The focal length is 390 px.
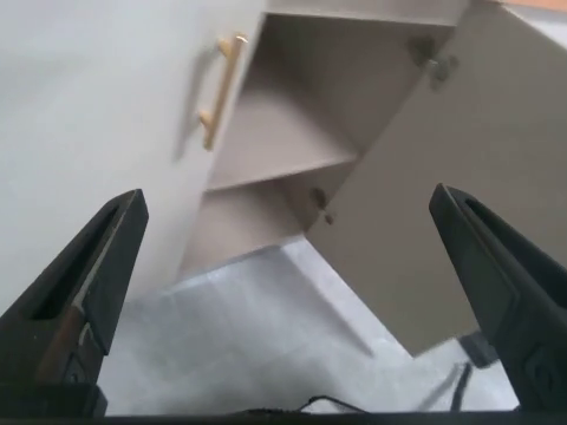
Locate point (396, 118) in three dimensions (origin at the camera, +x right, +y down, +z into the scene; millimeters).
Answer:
(202, -170, 714)

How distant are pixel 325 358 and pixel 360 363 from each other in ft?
0.324

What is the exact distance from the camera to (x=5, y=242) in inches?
16.00

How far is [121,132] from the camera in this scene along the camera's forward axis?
37.6cm

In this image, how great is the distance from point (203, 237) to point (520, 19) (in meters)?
0.678

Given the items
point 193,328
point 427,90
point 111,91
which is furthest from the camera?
point 193,328

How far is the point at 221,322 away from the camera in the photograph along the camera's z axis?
89.2cm

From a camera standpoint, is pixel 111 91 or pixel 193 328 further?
pixel 193 328

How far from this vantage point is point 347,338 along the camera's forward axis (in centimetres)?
100.1

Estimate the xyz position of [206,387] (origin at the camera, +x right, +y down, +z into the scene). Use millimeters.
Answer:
(-163, 367, 793)

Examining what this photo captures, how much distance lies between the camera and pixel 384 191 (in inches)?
31.00

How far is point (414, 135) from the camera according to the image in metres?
0.702

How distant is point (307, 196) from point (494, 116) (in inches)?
17.65

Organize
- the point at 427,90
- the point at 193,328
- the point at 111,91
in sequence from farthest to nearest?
1. the point at 193,328
2. the point at 427,90
3. the point at 111,91

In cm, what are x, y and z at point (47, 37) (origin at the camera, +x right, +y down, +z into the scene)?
(-16.4, -12.2, 26.0)

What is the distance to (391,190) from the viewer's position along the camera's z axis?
2.546 feet

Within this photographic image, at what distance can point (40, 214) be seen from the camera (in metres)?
0.402

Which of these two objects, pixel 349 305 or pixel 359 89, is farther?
pixel 349 305

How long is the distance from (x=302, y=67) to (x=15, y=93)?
696 millimetres

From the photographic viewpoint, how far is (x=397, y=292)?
85.7 centimetres

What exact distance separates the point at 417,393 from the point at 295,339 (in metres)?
0.347

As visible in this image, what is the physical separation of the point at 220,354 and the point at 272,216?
353mm

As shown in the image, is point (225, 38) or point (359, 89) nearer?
point (225, 38)
